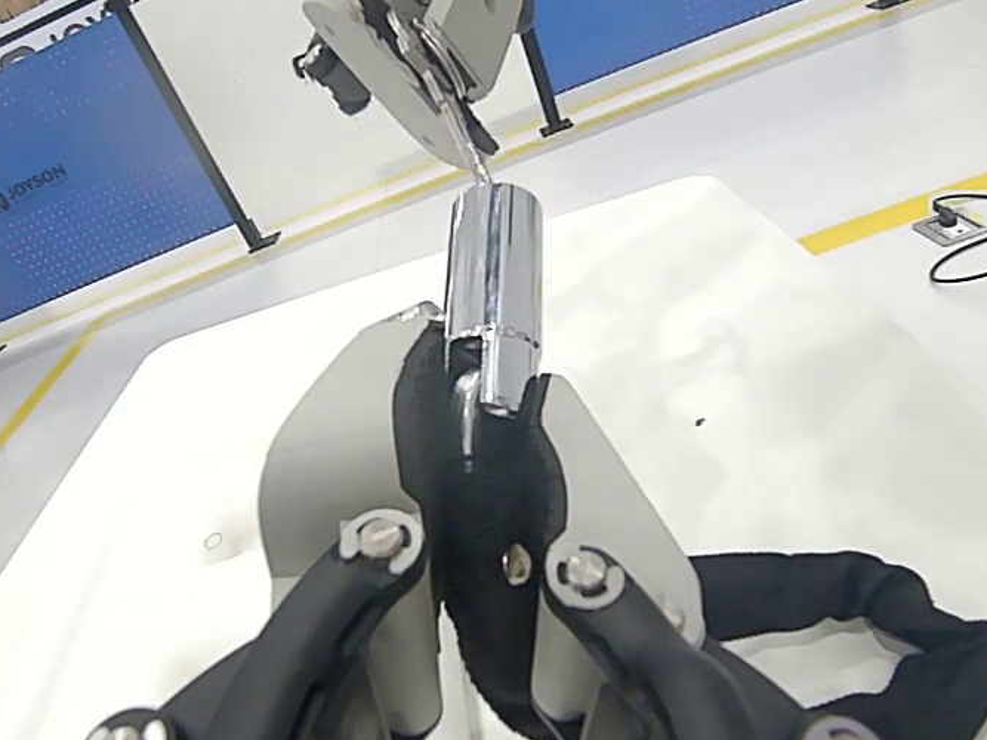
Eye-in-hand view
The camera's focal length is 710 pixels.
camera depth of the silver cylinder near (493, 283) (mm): 128
